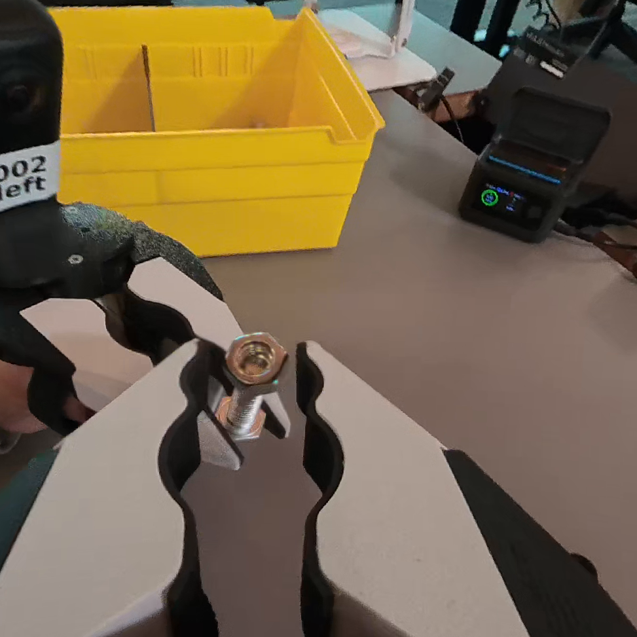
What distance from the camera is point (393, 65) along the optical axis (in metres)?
0.693

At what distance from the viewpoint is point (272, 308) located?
379 mm

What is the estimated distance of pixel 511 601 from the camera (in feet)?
0.221

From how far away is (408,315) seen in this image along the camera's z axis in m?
0.393

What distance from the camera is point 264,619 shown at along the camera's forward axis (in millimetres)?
228

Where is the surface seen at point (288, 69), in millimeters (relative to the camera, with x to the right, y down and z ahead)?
(-33, -220, 520)

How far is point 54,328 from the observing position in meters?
0.184

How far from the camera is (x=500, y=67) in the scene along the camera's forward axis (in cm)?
67.4

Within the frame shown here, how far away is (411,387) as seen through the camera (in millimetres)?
345

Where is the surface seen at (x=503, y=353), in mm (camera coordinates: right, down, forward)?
(123, 29, 378)

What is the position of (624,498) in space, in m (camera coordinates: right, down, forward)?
(0.169, 0.104, 0.307)

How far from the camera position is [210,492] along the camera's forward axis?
27.0 cm
